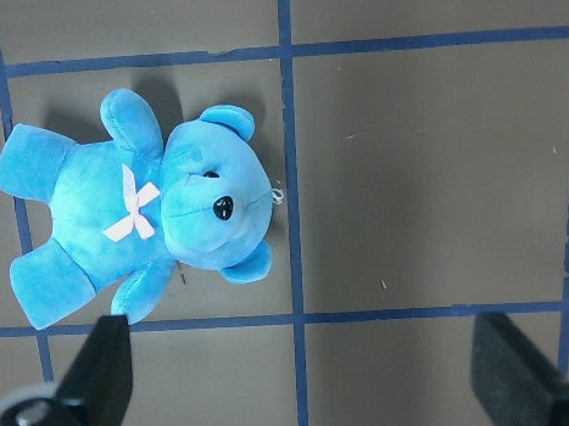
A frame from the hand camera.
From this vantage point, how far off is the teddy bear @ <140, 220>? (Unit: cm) 41.1
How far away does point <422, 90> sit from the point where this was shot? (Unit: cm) 46.0
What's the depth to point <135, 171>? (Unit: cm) 41.3
